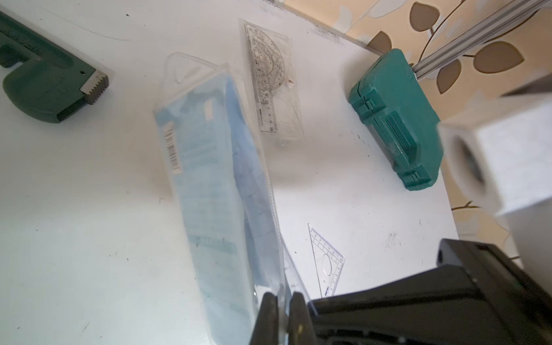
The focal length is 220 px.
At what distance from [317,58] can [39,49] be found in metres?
0.37

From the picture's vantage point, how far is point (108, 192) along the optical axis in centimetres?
20.8

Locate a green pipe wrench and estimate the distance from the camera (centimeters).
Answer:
(36, 81), 18.5 centimeters

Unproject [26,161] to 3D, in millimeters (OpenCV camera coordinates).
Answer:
(-202, -8, 187)

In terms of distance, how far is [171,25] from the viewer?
28.2 centimetres

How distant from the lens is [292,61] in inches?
14.95

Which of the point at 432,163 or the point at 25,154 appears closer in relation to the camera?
the point at 25,154

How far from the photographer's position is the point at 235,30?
0.33 metres

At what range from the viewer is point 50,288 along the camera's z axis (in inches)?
6.87

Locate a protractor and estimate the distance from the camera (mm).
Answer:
[263,55], 349 mm

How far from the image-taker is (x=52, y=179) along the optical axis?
0.19 metres

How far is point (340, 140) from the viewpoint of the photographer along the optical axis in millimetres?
395

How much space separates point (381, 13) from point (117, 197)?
1.905ft

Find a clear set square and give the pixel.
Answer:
(328,261)

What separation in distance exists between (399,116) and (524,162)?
41.1 cm

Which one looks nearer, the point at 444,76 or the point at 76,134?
the point at 76,134

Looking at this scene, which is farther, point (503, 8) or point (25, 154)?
point (503, 8)

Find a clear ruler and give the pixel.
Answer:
(268, 117)

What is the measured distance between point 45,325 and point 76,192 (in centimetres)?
9.6

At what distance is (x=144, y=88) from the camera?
0.25m

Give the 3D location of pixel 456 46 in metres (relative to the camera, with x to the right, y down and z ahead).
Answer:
(0.491, -0.322, 0.591)
